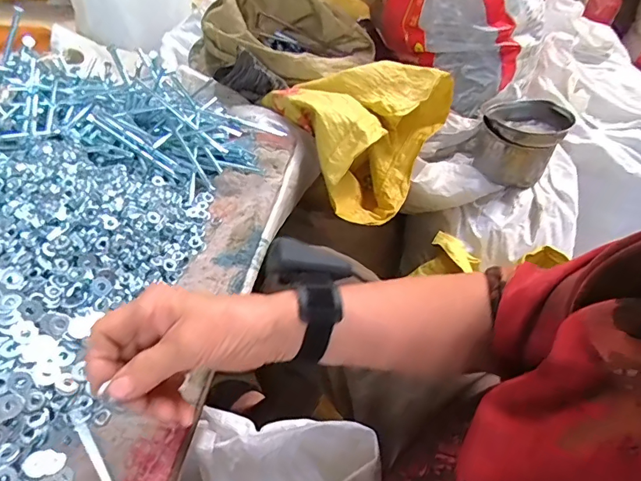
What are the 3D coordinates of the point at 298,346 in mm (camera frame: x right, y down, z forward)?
(-17, 81, 346)

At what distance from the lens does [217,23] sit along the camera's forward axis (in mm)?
803

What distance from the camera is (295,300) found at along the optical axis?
0.34 m

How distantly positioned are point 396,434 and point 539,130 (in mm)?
634

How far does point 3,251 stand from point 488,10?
0.84 metres

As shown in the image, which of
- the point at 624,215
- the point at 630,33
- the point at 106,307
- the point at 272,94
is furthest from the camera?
the point at 630,33

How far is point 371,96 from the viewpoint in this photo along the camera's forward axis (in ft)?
2.30

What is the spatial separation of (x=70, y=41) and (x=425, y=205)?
937 mm

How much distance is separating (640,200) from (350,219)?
0.69 m

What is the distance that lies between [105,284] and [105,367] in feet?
0.56

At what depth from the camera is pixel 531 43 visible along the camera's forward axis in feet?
2.91

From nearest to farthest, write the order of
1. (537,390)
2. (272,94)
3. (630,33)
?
(537,390), (272,94), (630,33)

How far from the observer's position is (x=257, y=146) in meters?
0.64

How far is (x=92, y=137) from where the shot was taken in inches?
21.68

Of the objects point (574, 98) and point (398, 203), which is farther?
point (574, 98)

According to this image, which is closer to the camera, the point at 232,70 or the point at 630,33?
the point at 232,70

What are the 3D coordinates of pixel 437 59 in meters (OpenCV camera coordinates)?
(0.231, -0.358, 0.895)

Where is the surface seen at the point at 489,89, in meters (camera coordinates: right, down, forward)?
(0.339, -0.301, 0.907)

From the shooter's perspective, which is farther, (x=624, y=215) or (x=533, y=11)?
(x=624, y=215)

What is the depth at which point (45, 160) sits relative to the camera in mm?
498

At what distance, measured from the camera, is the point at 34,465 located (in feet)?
1.16

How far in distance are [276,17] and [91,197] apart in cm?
52.2

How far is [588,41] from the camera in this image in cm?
123.0
